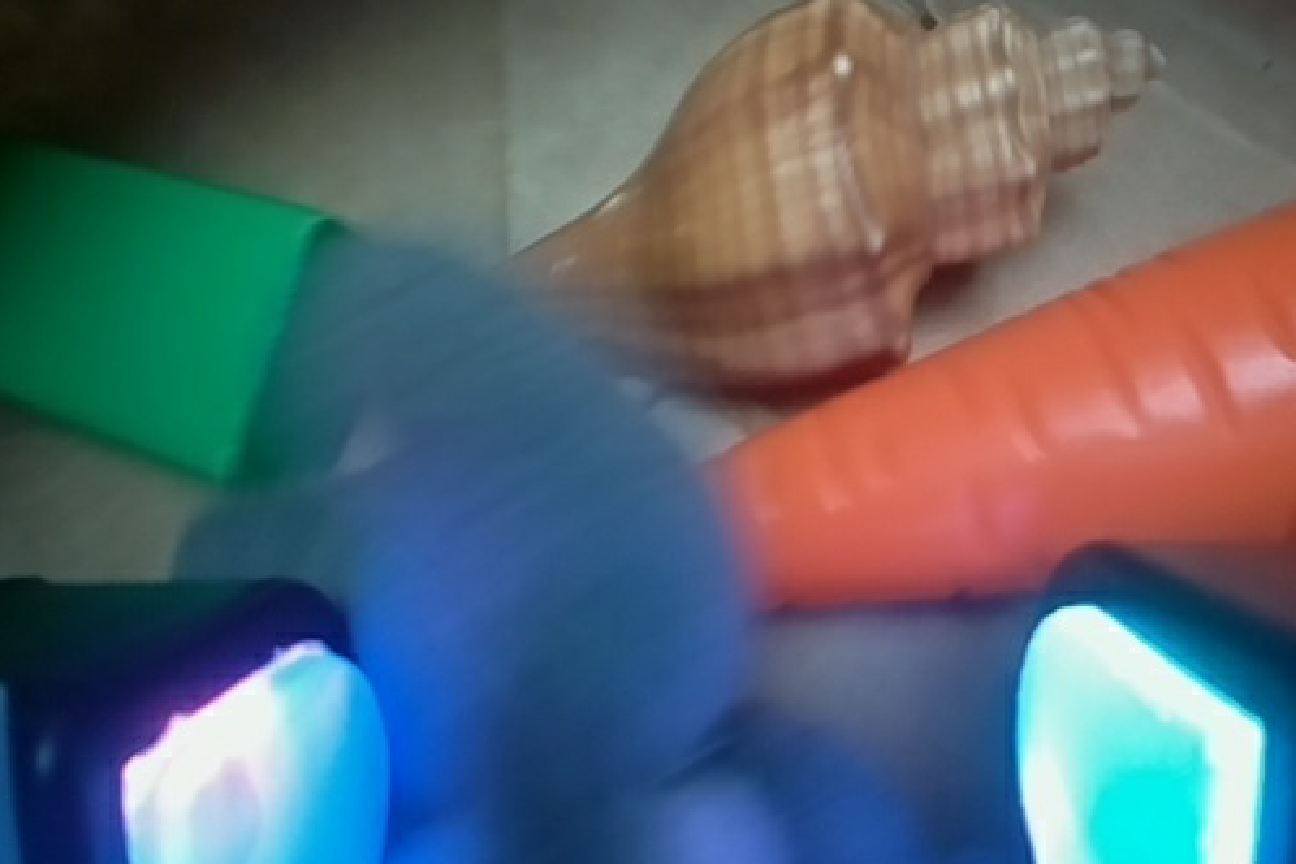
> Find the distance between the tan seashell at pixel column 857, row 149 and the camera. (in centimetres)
7.0 cm
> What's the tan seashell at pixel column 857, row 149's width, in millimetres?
27 mm
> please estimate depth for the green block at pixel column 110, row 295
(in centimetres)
9.1 cm
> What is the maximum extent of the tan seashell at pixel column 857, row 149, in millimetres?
45 mm
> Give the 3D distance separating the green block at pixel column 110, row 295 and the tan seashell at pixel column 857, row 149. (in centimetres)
8.0 cm
